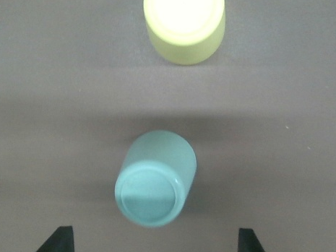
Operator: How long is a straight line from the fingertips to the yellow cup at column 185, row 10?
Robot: 0.148 m away.
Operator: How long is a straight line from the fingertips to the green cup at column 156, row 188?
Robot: 0.057 m away.
